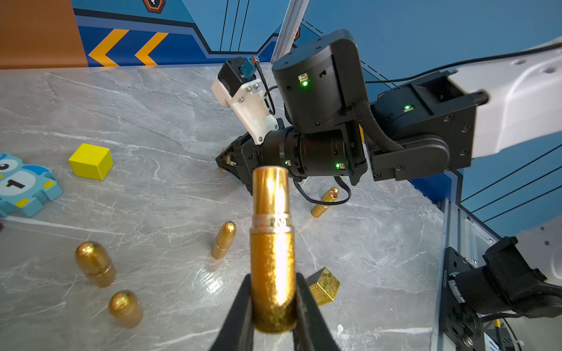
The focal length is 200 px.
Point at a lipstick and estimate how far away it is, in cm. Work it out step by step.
Pixel: (272, 242)
Opposite edges: (250, 250), (294, 248)
Size in the image = √((294 − 250)² + (250 − 248)²) = 44 px
Real size ≈ 1.7 cm
Distance = focal length × real size ÷ size in the image = 200 × 1.7 ÷ 44 = 7.7 cm
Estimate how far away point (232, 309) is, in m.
0.065
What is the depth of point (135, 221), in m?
0.243
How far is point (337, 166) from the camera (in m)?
0.201
